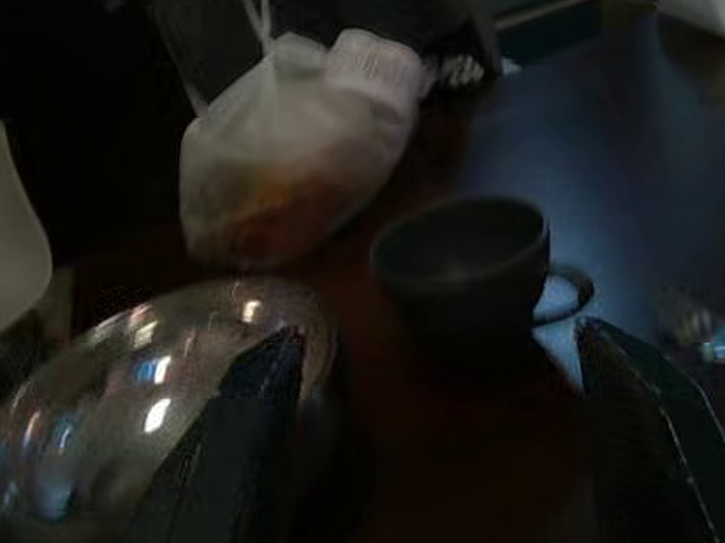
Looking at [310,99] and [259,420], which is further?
[310,99]

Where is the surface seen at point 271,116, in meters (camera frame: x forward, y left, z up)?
(0.583, 0.072, 0.124)

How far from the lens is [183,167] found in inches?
23.45

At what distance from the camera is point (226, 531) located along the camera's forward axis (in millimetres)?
72

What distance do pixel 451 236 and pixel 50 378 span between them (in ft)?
0.750

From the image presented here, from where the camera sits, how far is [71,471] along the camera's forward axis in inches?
12.80

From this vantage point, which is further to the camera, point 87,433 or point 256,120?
point 256,120

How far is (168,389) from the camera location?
1.198ft

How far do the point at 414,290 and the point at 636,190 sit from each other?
0.226 metres

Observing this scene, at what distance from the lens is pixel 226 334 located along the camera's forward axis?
37.5cm

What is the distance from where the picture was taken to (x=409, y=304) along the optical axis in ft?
1.196

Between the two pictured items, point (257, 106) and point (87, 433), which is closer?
point (87, 433)

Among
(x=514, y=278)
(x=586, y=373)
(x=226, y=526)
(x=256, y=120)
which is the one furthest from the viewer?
(x=256, y=120)

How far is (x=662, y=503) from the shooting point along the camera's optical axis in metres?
0.079

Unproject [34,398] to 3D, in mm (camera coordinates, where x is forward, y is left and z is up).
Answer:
(366, 162, -63)

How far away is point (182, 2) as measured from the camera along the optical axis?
75.4 cm

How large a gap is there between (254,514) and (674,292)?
35.2 centimetres

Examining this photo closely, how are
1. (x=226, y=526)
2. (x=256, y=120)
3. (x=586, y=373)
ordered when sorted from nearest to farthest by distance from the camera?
(x=226, y=526), (x=586, y=373), (x=256, y=120)

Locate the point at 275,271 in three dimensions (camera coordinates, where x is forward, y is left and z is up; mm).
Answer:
(569, 67, 0)

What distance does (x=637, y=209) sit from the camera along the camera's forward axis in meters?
0.469

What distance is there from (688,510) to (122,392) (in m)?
0.334

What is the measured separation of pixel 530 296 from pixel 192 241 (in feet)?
1.114
